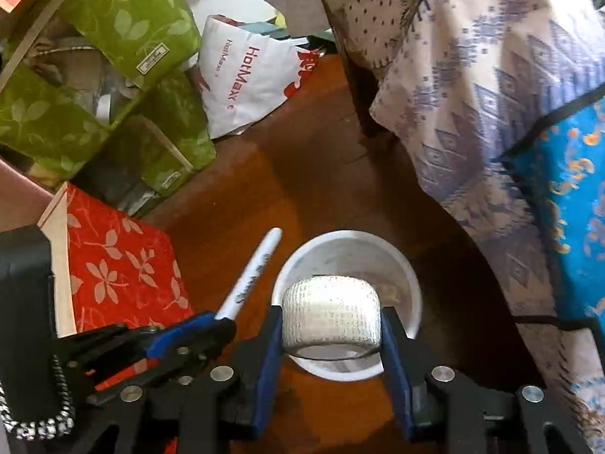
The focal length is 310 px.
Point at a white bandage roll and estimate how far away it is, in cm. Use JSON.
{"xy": [329, 314], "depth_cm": 10.0}
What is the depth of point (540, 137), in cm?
13.1
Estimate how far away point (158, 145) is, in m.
0.613
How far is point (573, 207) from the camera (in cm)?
12.6
